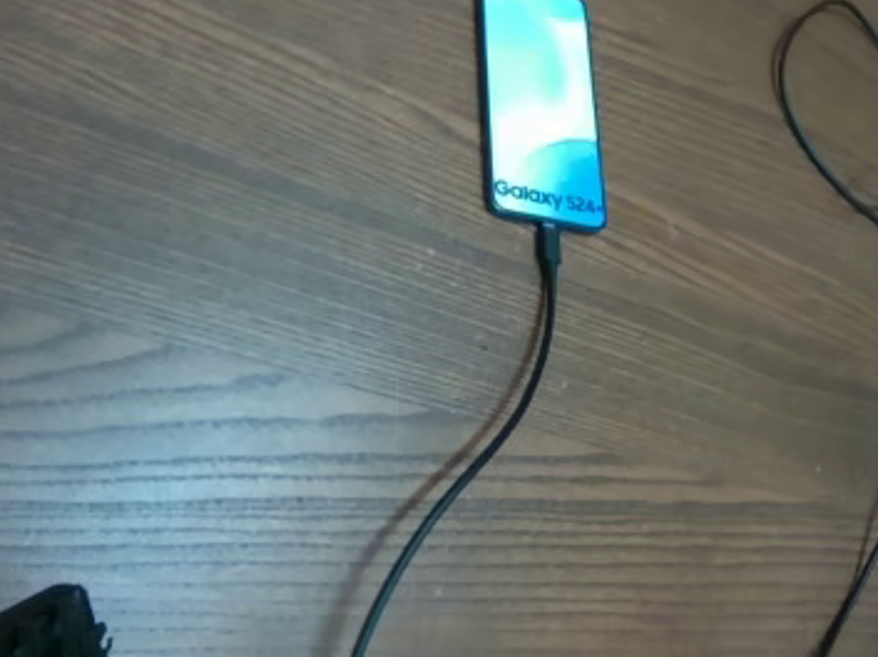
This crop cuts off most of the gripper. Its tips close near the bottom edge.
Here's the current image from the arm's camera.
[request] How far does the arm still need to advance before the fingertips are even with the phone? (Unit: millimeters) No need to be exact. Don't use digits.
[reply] Four hundred twenty-nine millimetres
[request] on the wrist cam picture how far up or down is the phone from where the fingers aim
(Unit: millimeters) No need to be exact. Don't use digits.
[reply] Twenty-eight millimetres up
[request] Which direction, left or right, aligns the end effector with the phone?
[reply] Right
